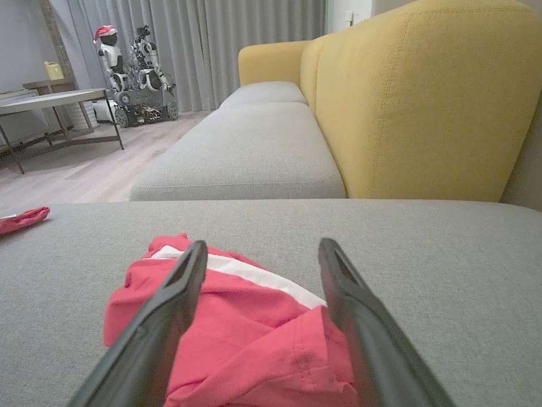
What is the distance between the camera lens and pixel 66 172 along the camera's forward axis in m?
1.896

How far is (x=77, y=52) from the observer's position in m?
3.472

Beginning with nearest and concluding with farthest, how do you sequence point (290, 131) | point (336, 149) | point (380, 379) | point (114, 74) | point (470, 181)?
point (380, 379), point (470, 181), point (336, 149), point (290, 131), point (114, 74)

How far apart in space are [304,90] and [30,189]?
1.956 metres

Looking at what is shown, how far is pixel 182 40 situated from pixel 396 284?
4.002 metres

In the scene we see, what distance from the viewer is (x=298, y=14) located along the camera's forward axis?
335.0cm

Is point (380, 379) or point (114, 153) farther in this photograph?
point (114, 153)

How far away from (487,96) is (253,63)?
2652mm

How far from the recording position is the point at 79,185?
1649 mm

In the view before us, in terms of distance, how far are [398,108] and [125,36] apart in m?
4.034

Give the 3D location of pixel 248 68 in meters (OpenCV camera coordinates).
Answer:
(-0.231, -1.339, 2.868)

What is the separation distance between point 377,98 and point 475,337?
18.07 inches

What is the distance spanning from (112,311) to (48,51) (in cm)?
407.0

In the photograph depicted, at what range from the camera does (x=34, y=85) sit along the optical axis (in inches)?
96.97

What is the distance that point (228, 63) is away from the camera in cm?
360.4

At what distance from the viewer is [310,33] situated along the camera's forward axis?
3.428 meters

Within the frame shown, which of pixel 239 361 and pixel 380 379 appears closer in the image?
pixel 380 379

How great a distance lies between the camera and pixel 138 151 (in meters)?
2.250

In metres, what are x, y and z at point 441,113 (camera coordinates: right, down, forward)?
(0.312, -0.163, 0.530)

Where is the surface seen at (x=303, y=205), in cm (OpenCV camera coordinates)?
(5.4, 0.4, 47.1)

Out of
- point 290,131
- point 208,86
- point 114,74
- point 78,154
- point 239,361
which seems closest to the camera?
point 239,361

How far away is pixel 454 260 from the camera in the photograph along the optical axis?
326mm

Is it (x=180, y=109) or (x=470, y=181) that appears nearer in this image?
(x=470, y=181)
